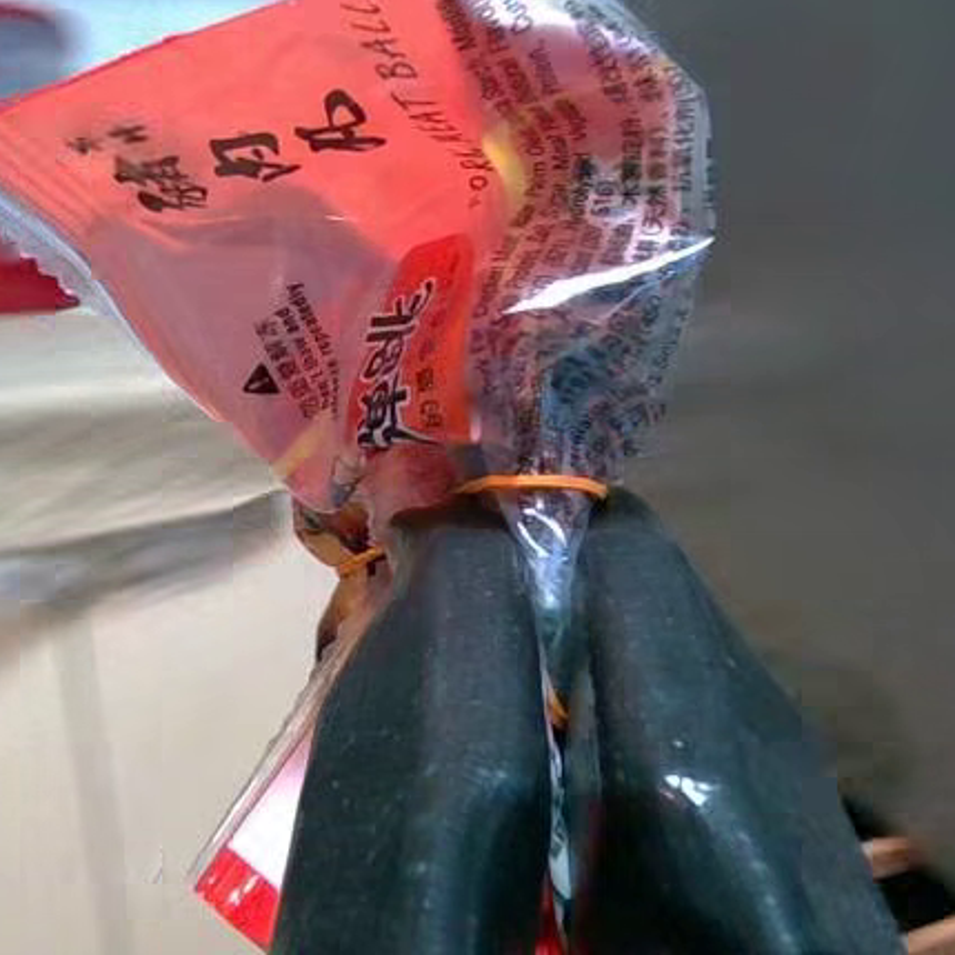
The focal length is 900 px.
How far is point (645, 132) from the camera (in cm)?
9.8
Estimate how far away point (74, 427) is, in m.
0.506
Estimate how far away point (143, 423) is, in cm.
51.9
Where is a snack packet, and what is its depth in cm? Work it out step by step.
Pixel: (394, 209)
Endpoints: (203, 29), (651, 420)
Size in the image = √((651 - 203)² + (420 - 29)²) = 595 px
Real size ≈ 6.9 cm
Distance from the camera = focal length · real size / size in the image = 900 · 6.9 / 595 = 10.4 cm
